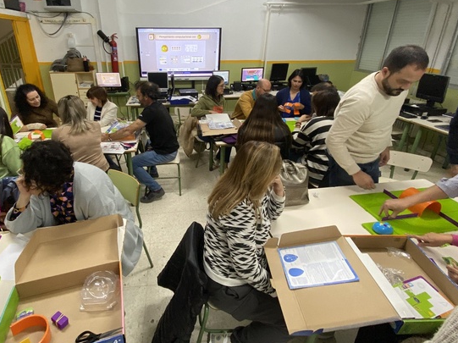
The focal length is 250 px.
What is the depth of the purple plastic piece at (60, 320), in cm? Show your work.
Edge pixels: (53, 314), (66, 326)
Physical span ~ 6.9 cm
Span in pixels = sqrt((66 - 53)**2 + (326 - 314)**2) = 18 px
Depth = focal length * physical span / span in pixels = 250 * 6.9 / 18 = 95.8 cm
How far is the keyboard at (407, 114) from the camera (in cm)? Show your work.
Edge pixels: (400, 112), (417, 117)
Physical span ~ 25.9 cm
Span in pixels = sqrt((417 - 400)**2 + (117 - 112)**2) = 18 px
Depth = focal length * physical span / span in pixels = 250 * 25.9 / 18 = 359.7 cm
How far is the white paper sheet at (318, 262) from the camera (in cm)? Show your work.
Edge pixels: (278, 249), (358, 280)
Physical span ~ 37.6 cm
Span in pixels = sqrt((358 - 278)**2 + (280 - 249)**2) = 86 px
Depth = focal length * physical span / span in pixels = 250 * 37.6 / 86 = 109.3 cm
